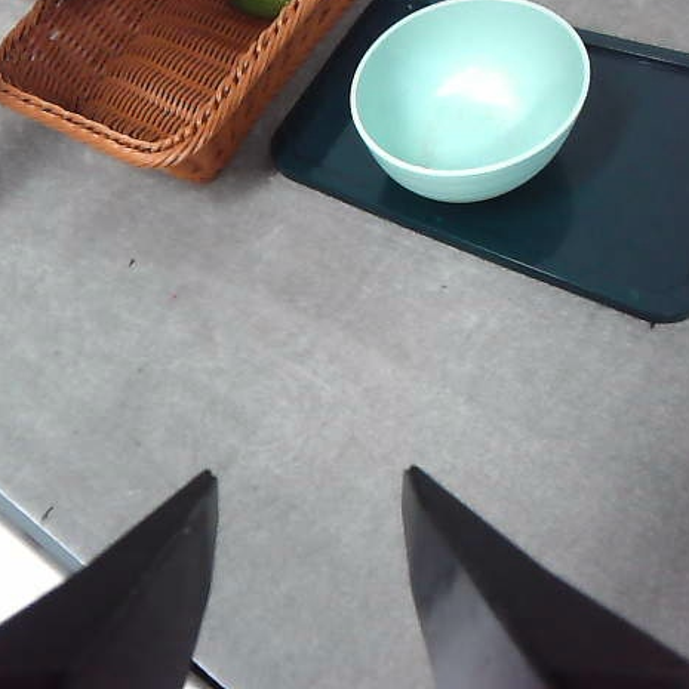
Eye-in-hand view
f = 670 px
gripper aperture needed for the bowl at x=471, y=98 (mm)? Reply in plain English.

The real width of the bowl at x=471, y=98 is roughly 120mm.

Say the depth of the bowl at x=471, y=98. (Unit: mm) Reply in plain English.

The bowl at x=471, y=98 sits 401mm from the camera.

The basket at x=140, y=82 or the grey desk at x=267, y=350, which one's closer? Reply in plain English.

In the depth comparison of the grey desk at x=267, y=350 and the basket at x=140, y=82, the closer one is the grey desk.

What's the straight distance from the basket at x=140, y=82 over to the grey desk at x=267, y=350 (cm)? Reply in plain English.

A string stretched from the basket at x=140, y=82 to the grey desk at x=267, y=350 would measure 24cm.

